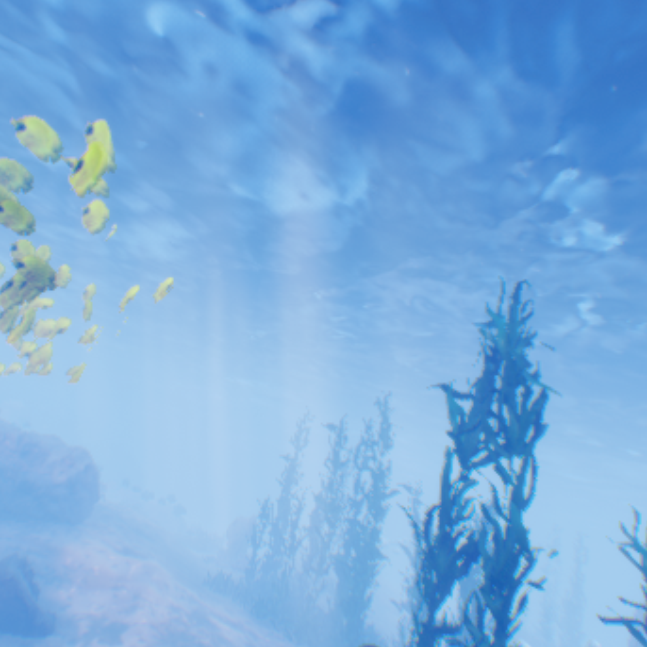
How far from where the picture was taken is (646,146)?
13.7 metres

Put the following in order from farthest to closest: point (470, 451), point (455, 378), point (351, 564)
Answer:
point (455, 378) → point (351, 564) → point (470, 451)

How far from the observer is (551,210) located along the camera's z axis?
16870 mm

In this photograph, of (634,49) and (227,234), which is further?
(227,234)

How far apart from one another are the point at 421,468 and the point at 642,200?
213 ft

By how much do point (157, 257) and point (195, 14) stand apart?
55.3 ft

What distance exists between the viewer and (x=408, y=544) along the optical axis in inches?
1677

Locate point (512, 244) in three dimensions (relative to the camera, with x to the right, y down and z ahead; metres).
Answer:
(5.48, -2.51, 19.10)

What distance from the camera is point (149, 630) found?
16.3 meters

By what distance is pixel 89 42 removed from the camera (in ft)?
45.0

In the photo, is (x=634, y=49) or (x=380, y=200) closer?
(x=634, y=49)

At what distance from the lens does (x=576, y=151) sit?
14.3 m

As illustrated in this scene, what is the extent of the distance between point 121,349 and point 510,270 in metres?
42.4

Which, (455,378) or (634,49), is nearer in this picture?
(634,49)

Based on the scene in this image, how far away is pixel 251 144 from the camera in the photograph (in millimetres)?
16694

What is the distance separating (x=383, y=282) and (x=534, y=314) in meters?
5.52

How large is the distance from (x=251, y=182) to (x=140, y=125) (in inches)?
154

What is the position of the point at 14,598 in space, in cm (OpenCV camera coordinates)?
(-779, 682, 1482)

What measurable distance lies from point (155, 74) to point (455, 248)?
35.6ft

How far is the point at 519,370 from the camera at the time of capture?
972 centimetres

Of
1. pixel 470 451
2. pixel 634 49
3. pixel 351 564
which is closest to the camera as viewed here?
pixel 470 451

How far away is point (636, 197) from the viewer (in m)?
15.6

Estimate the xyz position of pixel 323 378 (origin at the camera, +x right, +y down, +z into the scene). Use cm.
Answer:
(-35, 362, 4372)
